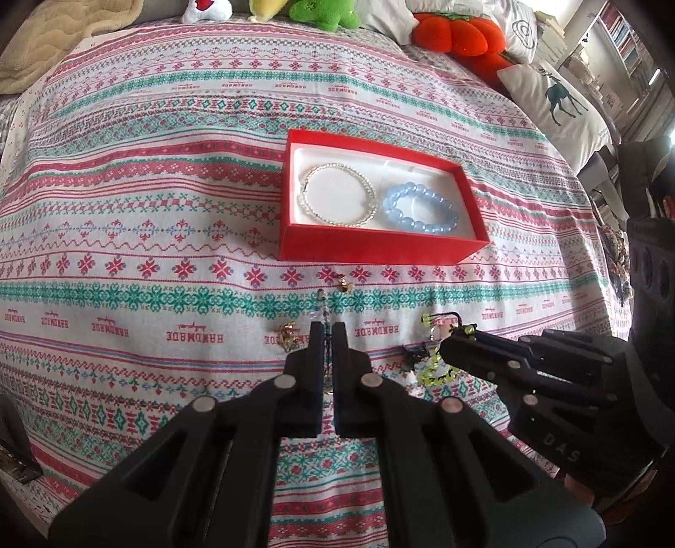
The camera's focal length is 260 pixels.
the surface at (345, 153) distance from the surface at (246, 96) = 0.15 m.
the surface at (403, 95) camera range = 0.33 m.
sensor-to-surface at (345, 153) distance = 0.21 m.
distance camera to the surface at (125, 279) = 0.14 m.
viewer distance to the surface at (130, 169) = 0.18 m.
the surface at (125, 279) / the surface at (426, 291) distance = 0.25 m.
